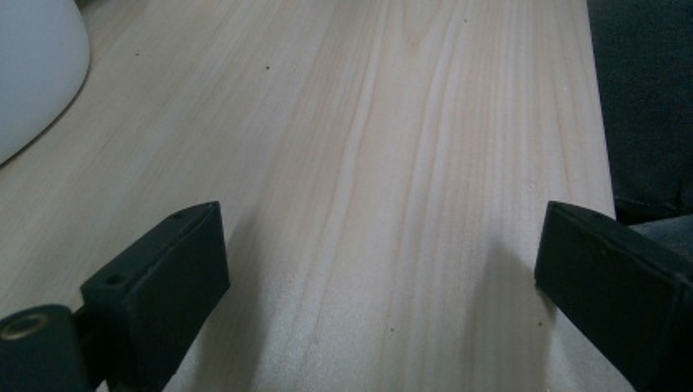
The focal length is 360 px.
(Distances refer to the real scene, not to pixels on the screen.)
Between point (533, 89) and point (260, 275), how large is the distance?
0.120 metres

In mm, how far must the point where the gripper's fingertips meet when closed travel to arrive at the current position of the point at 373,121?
36

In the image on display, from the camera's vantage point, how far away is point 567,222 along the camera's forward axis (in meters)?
0.072

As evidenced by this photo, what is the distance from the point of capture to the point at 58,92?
0.120 meters

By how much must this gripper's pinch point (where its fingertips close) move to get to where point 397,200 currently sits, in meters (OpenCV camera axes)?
(0.007, -0.006, -0.002)

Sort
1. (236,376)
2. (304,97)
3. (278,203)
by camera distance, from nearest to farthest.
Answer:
(236,376), (278,203), (304,97)

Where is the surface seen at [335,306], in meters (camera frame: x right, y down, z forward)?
(-0.003, 0.030, 0.096)

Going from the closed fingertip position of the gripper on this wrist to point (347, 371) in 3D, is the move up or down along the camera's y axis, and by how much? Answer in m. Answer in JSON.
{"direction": "down", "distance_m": 0.037}

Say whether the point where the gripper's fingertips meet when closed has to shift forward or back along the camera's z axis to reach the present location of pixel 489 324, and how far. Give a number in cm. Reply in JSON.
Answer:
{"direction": "back", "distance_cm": 1.9}

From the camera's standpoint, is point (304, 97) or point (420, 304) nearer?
point (420, 304)

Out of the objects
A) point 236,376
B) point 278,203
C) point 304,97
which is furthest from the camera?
point 304,97

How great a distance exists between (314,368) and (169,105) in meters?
0.103

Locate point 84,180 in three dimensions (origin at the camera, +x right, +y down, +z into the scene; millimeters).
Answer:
(-84, -5, 113)

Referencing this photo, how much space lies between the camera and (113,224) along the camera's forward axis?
10.6 centimetres

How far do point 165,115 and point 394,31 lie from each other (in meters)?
0.096

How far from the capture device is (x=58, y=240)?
0.339 feet

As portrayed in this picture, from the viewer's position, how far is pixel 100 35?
5.73 inches

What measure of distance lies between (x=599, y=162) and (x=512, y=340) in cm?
7.0

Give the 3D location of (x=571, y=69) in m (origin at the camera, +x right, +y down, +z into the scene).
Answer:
(0.089, -0.051, 0.140)

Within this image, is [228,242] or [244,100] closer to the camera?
[228,242]

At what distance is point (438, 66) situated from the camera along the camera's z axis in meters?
0.140

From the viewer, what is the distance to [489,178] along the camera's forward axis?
116mm

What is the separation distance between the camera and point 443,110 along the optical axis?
12.9cm

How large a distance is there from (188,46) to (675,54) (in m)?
0.275

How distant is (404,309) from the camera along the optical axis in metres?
0.096

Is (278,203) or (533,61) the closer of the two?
(278,203)

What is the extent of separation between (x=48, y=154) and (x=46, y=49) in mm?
34
